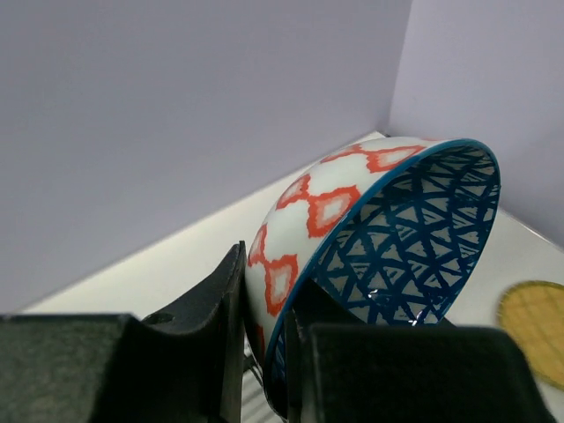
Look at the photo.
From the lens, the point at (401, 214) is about 16.1 centimeters away.
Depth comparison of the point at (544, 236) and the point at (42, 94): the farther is the point at (544, 236).
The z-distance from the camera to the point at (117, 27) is 43.4 centimeters.
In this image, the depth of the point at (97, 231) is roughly 60.2 centimeters.
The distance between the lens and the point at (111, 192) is 57.2 centimeters.
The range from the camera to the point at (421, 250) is 16.6 centimeters.
